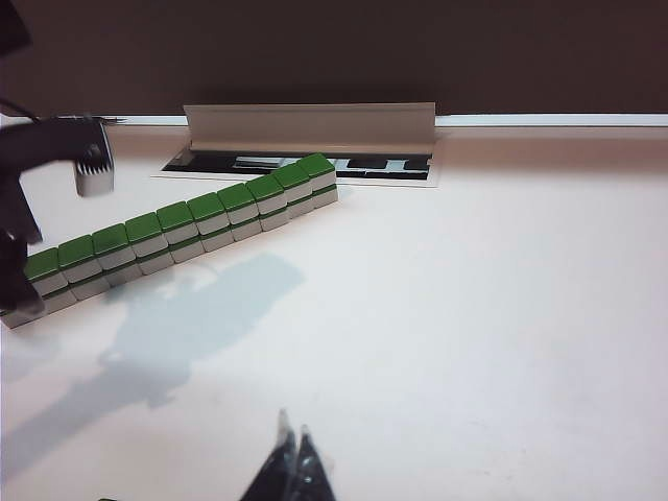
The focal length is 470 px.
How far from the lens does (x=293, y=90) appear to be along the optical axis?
0.66 m

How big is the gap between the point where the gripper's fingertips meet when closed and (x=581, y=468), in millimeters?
276

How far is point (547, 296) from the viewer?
0.41 meters

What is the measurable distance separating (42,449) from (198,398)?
0.385ft

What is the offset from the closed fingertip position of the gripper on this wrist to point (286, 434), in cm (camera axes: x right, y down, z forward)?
(-2.9, 9.5, 24.2)

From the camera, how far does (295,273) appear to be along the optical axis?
469 mm

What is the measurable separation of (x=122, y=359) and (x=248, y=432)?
0.471ft

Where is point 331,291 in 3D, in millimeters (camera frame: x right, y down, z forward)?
(-8, 40, 443)

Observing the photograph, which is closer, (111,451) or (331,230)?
(111,451)

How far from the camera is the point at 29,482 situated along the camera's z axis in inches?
13.10

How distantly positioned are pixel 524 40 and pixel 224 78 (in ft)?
1.30

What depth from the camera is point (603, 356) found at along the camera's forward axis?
0.36 metres

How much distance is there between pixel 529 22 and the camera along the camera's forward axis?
21.10 inches

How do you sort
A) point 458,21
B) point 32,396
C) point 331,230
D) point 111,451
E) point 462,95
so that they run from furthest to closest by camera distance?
point 462,95
point 458,21
point 331,230
point 32,396
point 111,451

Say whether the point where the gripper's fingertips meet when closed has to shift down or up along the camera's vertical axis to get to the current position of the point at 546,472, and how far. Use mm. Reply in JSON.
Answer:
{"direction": "down", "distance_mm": 103}

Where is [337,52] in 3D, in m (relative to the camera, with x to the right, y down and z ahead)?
(-0.003, -0.252, 0.612)

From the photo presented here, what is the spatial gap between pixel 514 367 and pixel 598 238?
18.0 cm

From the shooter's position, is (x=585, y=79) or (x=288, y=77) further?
(x=288, y=77)

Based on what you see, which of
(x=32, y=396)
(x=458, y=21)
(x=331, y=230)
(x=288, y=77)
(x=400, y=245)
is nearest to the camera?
(x=32, y=396)

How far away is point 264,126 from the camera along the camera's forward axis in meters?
0.68

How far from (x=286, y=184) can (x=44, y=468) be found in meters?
0.33

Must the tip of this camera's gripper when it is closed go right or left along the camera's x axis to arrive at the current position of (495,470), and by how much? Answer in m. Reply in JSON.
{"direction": "right", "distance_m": 0.107}

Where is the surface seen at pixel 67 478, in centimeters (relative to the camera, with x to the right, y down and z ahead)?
(-19.1, 16.1, 33.3)

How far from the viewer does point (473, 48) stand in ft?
1.87

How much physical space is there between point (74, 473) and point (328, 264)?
0.870 feet

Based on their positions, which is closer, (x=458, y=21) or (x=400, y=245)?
(x=400, y=245)

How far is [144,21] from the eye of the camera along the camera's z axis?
64.6cm
